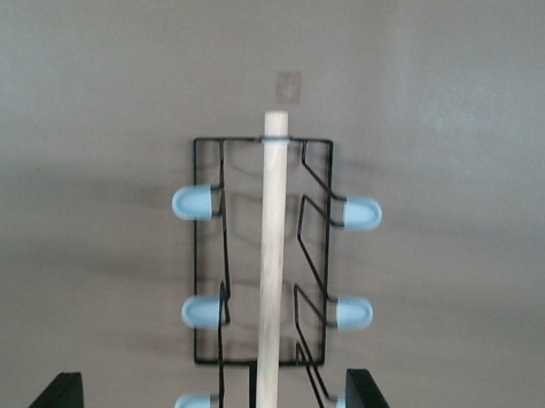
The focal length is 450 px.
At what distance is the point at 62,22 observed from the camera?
39.7 cm

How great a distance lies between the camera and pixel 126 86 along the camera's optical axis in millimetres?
409

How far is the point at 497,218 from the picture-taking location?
0.45 m

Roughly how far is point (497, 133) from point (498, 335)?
0.20m

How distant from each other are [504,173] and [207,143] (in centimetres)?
28.7

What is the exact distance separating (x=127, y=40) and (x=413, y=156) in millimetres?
289

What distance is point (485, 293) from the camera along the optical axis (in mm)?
457

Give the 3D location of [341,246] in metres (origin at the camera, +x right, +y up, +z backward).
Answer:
(0.067, -0.042, -0.442)

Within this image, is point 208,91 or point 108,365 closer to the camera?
point 208,91

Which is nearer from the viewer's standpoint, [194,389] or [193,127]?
[193,127]

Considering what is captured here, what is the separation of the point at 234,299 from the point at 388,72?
10.35 inches

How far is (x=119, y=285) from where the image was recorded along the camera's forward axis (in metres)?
0.43

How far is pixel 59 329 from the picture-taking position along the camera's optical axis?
43.6cm

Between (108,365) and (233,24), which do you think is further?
(108,365)

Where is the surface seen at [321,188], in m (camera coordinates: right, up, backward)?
(0.047, 0.015, -0.433)

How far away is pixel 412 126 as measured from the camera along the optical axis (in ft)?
1.41

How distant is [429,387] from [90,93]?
45.0cm

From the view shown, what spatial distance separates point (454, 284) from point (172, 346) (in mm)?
291

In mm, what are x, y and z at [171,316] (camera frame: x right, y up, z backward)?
(-102, -114, -441)

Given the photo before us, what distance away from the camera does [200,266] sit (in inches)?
17.18

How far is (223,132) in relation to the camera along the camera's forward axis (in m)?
0.42
